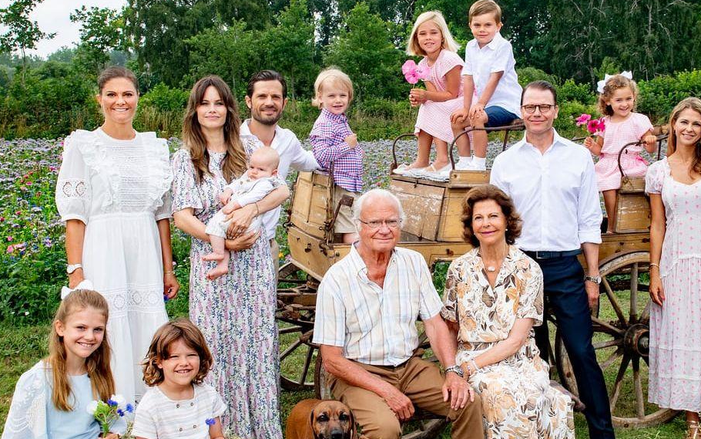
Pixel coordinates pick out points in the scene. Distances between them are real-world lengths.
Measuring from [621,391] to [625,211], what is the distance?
1.45 m

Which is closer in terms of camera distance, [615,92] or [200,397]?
[200,397]

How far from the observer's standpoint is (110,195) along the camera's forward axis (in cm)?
425

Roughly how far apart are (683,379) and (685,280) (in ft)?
2.05

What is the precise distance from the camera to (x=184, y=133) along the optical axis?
4.39m

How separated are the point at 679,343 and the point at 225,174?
9.57 ft

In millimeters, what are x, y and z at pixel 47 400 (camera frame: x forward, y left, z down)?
(3402, 1230, 738)

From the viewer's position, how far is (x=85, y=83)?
17.6 metres

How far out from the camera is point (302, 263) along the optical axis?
558 cm

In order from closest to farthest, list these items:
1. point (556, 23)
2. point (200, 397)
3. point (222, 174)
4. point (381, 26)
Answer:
1. point (200, 397)
2. point (222, 174)
3. point (381, 26)
4. point (556, 23)

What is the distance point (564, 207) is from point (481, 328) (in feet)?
2.91

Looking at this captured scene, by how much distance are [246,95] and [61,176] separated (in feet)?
3.68

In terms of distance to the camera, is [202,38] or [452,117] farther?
[202,38]

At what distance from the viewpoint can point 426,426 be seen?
5111 millimetres

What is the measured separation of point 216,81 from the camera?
4.38 m

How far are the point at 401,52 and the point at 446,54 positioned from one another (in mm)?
24577

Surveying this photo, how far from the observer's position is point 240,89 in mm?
27380

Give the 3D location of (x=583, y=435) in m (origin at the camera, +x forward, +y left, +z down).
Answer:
(5.18, -1.53, 1.42)

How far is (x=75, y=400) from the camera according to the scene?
11.4 ft

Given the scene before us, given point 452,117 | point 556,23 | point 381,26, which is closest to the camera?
point 452,117

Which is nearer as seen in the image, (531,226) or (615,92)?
(531,226)

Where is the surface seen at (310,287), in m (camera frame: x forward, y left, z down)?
(5.57, 0.27, 0.46)

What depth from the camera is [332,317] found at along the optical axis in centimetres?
407
